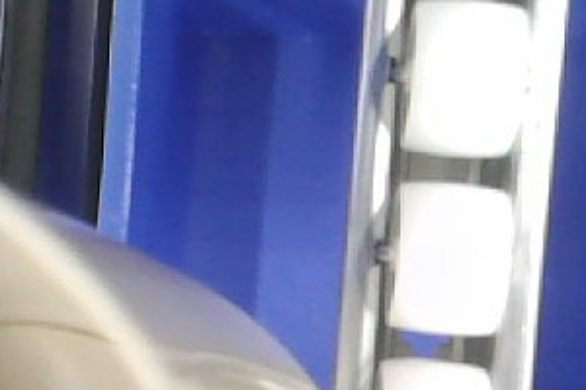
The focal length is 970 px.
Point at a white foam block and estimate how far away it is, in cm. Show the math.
Position in the image: (469, 43)
Endpoints: (462, 157), (474, 0)
Apparent size = √((474 - 462)² + (157 - 0)²) = 157 px
True size ≈ 3.2 cm
Depth = focal length × true size / apparent size = 970 × 3.2 / 157 = 19.8 cm
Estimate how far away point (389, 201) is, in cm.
20.4
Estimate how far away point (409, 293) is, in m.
0.194
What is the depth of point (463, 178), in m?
0.201
